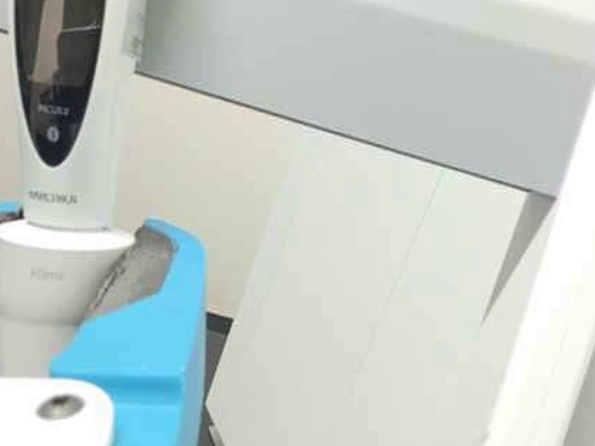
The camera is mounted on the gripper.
how far the crossbar at 368,48 from point 445,388
A) 4 inches B) 7 inches
B)
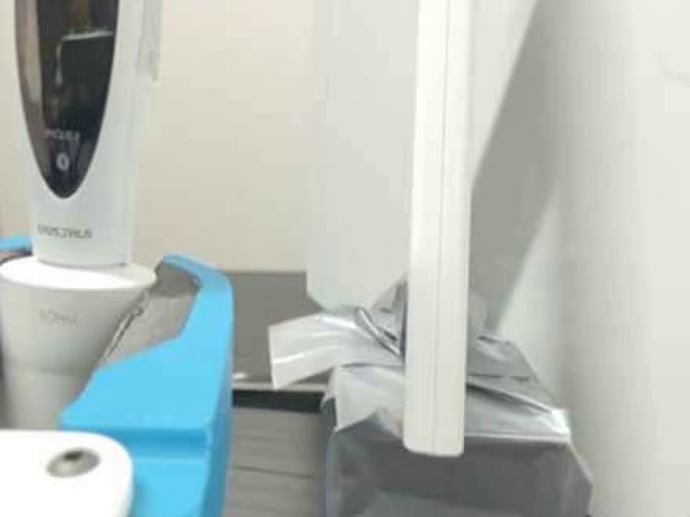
how far point 32,329 from the pipette at 94,209
(in inches) Round it.
1 inch
